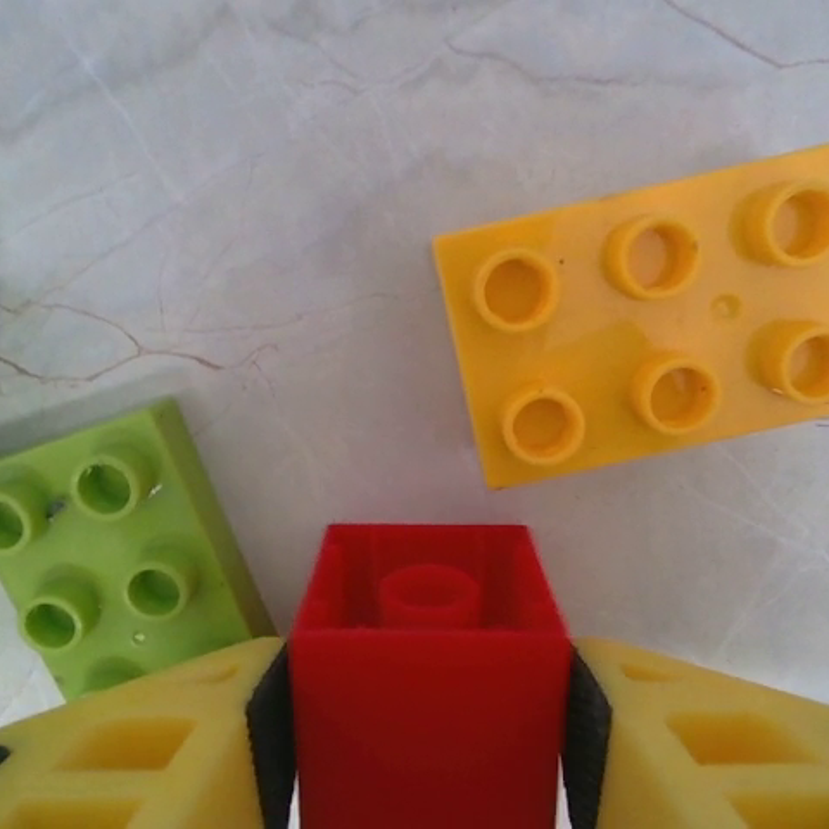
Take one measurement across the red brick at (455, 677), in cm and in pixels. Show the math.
Actual size: about 3.1 cm
Opposite edges: (291, 677), (569, 677)
Apparent size = 569 - 291 = 278 px
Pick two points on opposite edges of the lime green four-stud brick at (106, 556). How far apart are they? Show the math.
Actual size: about 3.2 cm
Opposite edges: (5, 592), (223, 515)
Apparent size = sqrt((223 - 5)^2 + (592 - 515)^2) = 231 px
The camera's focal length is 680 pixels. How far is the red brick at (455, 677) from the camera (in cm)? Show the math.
Depth = focal length * actual size / apparent size = 680 * 3.1 / 278 = 7.6 cm
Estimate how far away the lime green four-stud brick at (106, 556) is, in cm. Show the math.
Depth = focal length * actual size / apparent size = 680 * 3.2 / 231 = 9.4 cm
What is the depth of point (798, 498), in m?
0.105
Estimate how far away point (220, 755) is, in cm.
6.1
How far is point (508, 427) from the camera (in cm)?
7.8
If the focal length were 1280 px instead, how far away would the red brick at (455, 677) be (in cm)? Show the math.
Depth = focal length * actual size / apparent size = 1280 * 3.1 / 278 = 14.3 cm
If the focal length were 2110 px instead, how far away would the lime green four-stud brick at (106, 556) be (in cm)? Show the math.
Depth = focal length * actual size / apparent size = 2110 * 3.2 / 231 = 29.2 cm
